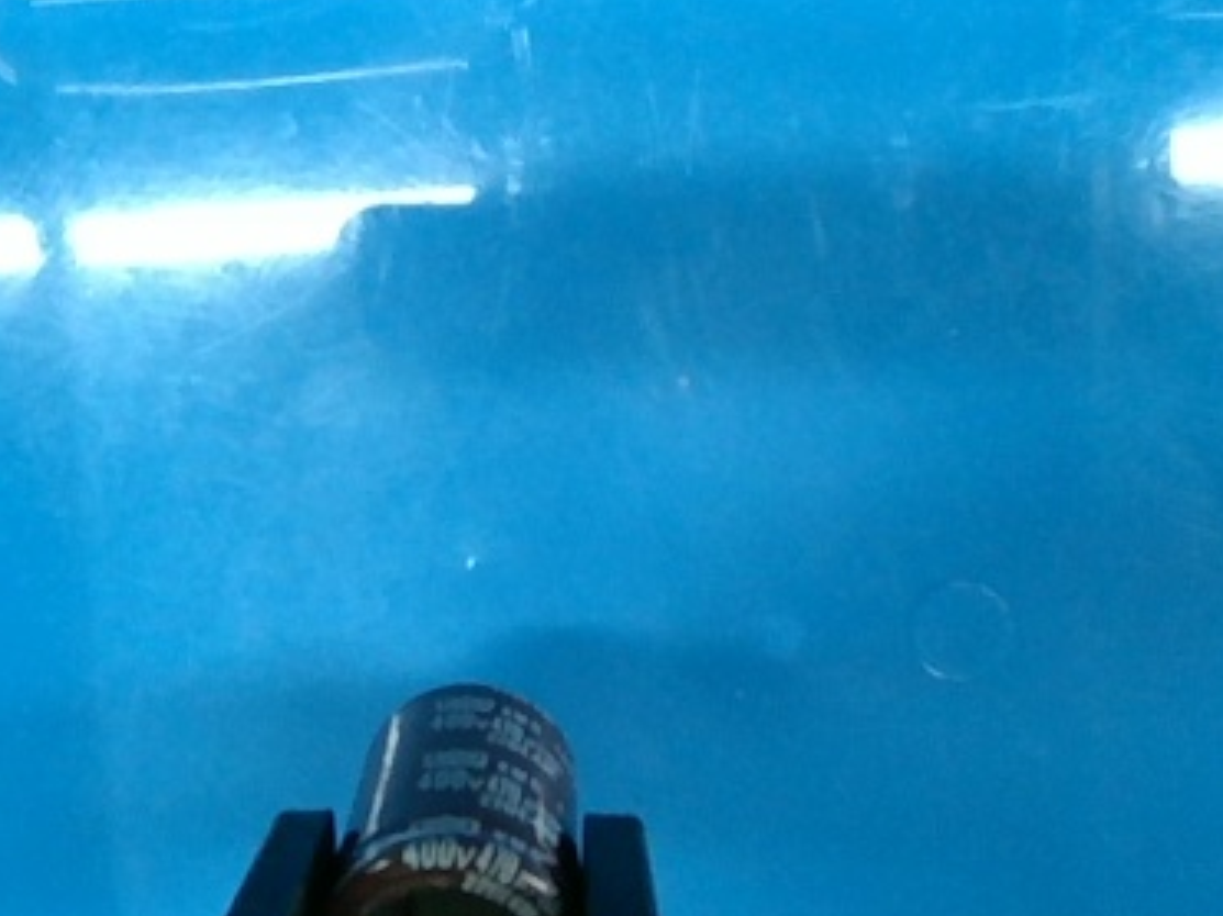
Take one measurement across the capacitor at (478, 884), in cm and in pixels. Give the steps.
Actual size ≈ 2.7 cm
Edge pixels: (334, 884), (581, 884)
Size in pixels = 581 − 334 = 247 px
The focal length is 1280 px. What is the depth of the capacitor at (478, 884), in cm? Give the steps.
Depth = focal length × actual size / size in pixels = 1280 × 2.7 / 247 = 14.0 cm
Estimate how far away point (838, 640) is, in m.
0.210
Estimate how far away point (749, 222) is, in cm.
20.0
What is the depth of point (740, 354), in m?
0.203
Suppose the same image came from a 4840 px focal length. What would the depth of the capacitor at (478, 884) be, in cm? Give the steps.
Depth = focal length × actual size / size in pixels = 4840 × 2.7 / 247 = 52.9 cm
